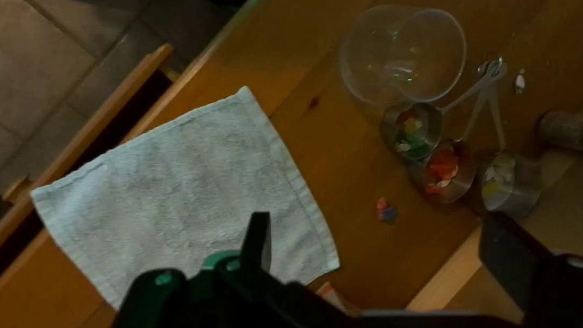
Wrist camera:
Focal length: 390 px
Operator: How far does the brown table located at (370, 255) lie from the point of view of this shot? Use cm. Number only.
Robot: 47.3
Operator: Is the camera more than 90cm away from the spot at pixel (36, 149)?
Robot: Yes
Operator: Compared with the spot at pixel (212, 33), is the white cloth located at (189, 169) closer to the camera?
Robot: Yes
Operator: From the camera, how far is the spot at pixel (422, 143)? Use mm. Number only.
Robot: 440
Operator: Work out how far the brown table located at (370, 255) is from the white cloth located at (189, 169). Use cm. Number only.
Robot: 24.0
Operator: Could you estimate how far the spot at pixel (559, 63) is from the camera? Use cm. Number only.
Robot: 47.9
